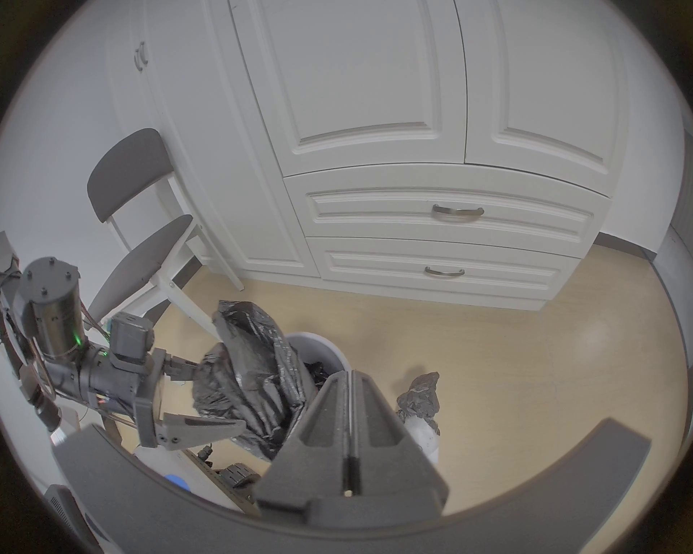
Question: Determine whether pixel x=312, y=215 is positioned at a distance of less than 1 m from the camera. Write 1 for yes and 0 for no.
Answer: 1

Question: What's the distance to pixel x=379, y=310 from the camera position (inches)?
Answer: 24.9 in

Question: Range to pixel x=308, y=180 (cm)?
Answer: 40.4 cm

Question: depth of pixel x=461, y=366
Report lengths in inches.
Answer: 17.5 in

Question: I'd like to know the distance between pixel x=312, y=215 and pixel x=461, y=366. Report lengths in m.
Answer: 0.588 m

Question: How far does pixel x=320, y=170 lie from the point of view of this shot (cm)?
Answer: 38.0 cm

